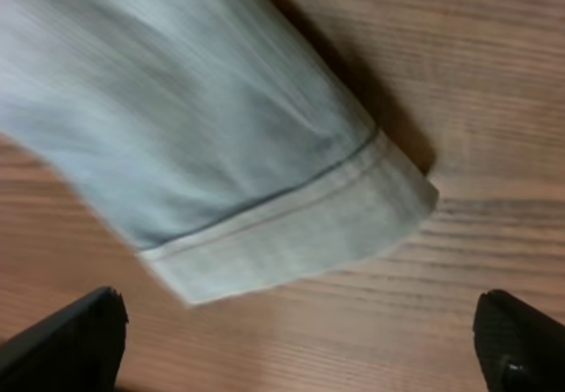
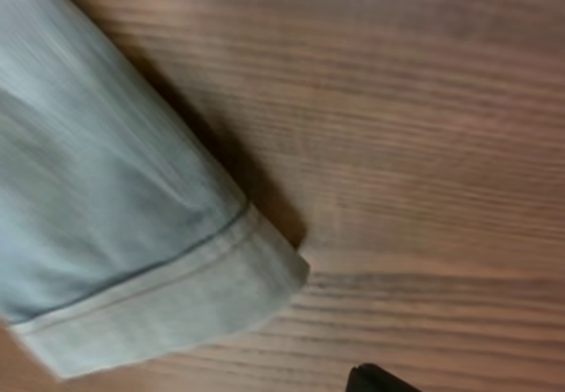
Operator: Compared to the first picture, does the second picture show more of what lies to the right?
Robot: yes
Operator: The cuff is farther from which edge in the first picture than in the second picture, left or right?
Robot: left
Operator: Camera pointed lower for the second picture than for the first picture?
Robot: no
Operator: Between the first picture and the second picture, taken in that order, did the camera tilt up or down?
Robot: up
